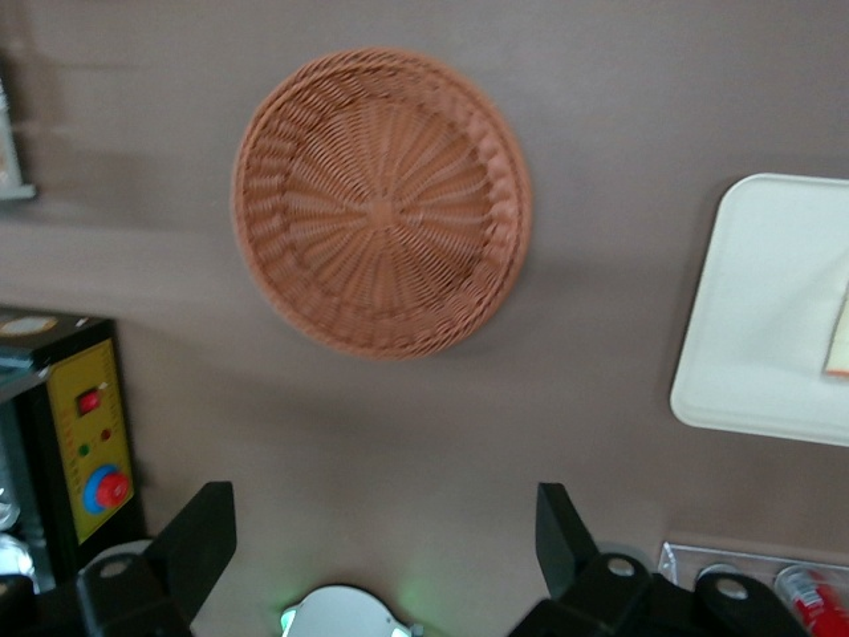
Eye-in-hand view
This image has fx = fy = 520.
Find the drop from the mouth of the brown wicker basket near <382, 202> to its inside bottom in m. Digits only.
0.045
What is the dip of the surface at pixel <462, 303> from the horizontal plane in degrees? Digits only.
49
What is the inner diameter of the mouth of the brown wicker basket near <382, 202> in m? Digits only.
0.277
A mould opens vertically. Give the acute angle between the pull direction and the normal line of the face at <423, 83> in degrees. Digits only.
60
